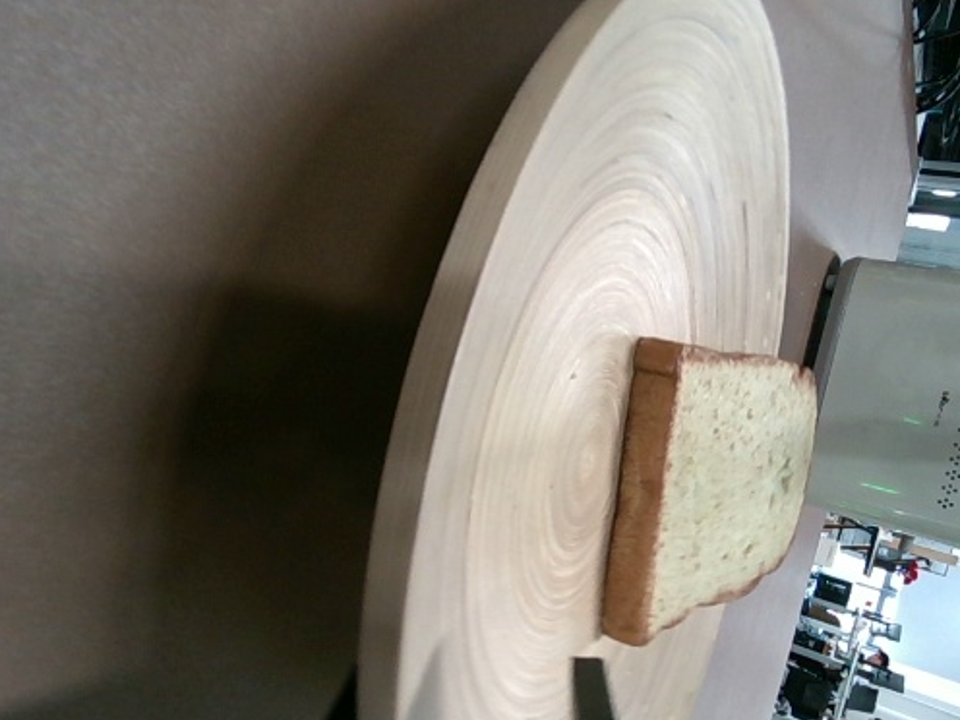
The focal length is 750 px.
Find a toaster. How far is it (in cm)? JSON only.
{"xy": [922, 401], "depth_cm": 65.3}
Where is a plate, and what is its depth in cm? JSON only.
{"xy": [544, 331], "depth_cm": 19.1}
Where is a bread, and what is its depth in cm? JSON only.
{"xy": [719, 477], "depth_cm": 31.2}
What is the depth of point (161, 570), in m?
0.14
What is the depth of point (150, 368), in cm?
12.7
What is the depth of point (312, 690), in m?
0.18
